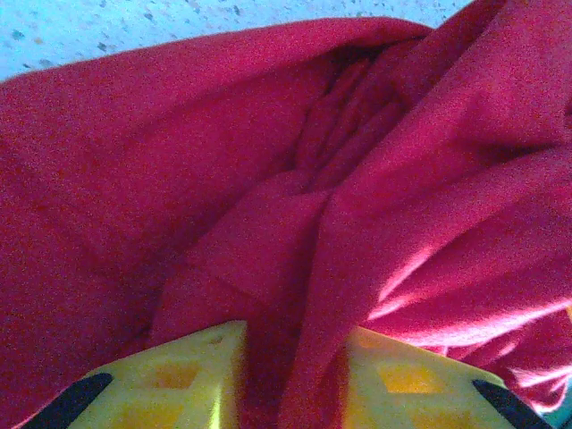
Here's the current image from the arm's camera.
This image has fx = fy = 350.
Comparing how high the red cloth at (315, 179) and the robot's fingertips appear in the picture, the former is higher.
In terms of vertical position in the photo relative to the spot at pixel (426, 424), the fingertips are further up.
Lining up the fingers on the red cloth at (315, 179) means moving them 8 millimetres right and 31 millimetres up.
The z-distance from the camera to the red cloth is 115 millimetres.
